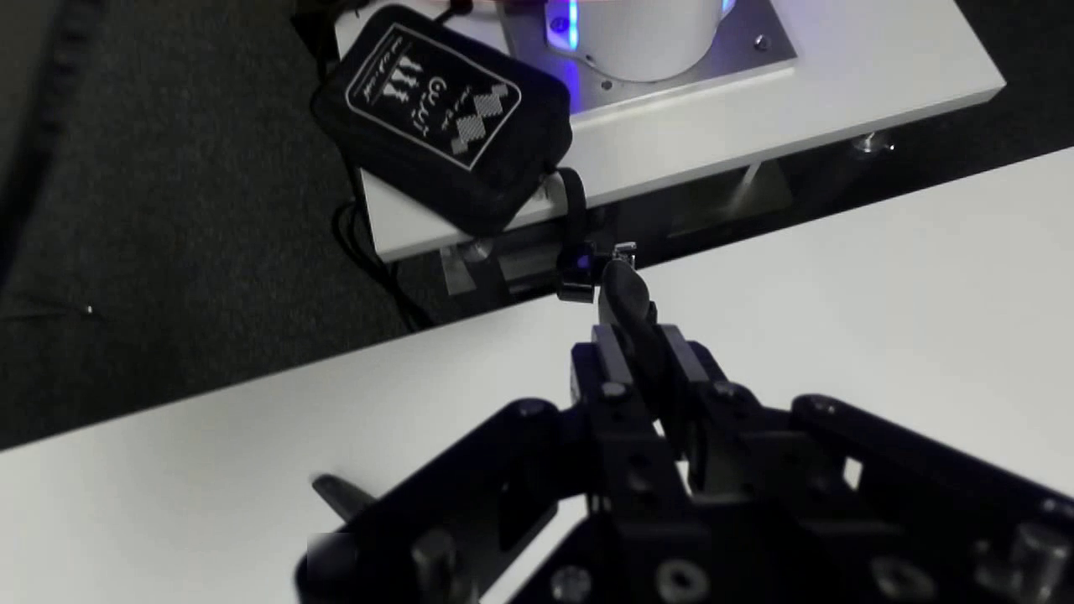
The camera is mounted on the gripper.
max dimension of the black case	21.4 cm
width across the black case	14.7 cm
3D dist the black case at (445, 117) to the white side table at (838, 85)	37.5 cm
